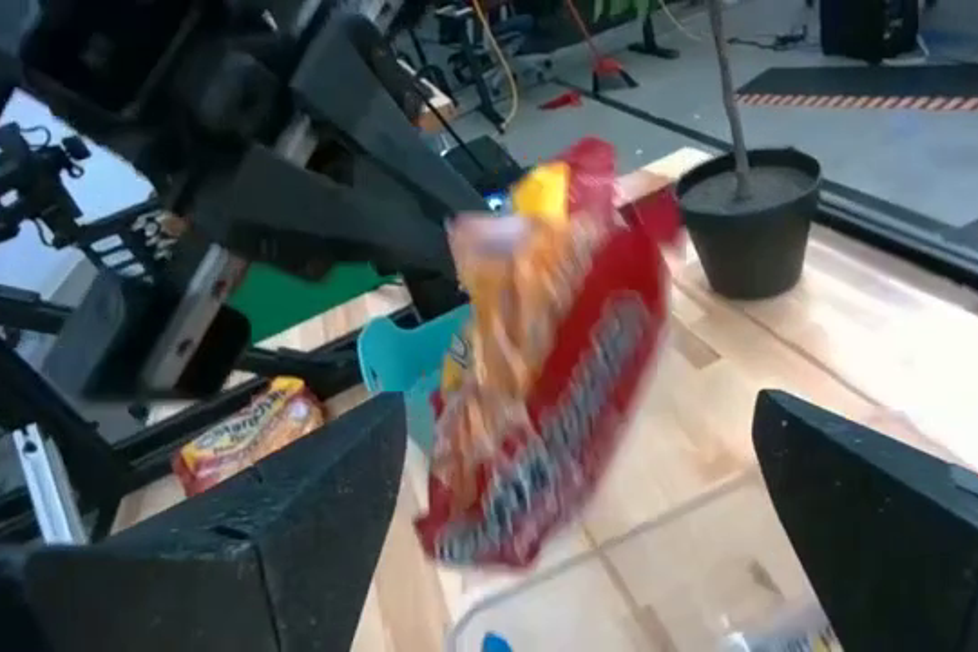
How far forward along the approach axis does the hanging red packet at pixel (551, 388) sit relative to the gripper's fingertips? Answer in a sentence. The axial distance from the jaws to the hanging red packet at pixel (551, 388) is 0.020m.
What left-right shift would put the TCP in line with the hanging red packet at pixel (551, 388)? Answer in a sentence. Measured sideways from the fingers, the position of the hanging red packet at pixel (551, 388) is 0.008m to the left.
